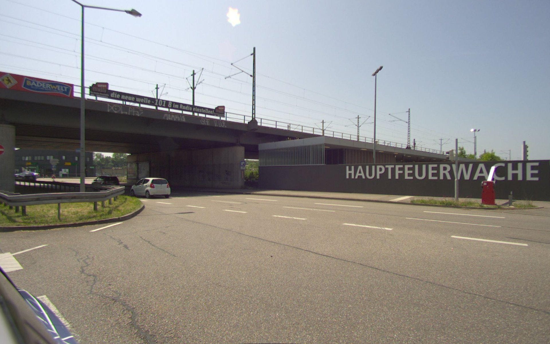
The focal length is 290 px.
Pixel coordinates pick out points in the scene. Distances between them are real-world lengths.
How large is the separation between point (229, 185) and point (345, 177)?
561 inches

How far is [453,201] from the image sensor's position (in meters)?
15.6

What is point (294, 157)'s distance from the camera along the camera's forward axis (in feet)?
92.4

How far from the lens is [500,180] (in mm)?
17773

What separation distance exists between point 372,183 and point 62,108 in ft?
78.0

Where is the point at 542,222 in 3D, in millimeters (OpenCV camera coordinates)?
(9834, 1809, 10354)

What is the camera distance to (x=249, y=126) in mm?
31636

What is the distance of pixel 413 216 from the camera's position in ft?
38.7

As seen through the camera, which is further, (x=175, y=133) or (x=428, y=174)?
(x=175, y=133)

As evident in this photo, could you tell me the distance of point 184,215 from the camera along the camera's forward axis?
1144cm

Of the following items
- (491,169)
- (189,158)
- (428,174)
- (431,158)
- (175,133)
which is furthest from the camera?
(431,158)

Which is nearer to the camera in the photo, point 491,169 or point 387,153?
point 491,169

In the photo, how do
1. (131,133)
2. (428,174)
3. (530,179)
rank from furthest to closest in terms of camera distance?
(131,133) → (428,174) → (530,179)

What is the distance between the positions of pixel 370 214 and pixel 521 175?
11.9 metres

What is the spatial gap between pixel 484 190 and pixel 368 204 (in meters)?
5.96

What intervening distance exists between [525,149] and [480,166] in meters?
2.63

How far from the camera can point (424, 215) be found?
12.3 m

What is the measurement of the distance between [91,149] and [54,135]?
13.2 m

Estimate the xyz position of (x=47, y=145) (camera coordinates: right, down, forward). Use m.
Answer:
(-25.70, -2.87, 32.89)

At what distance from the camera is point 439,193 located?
19795mm

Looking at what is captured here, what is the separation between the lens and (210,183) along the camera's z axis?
35140 millimetres

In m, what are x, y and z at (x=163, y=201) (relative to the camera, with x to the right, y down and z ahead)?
(-7.24, 2.00, 19.26)
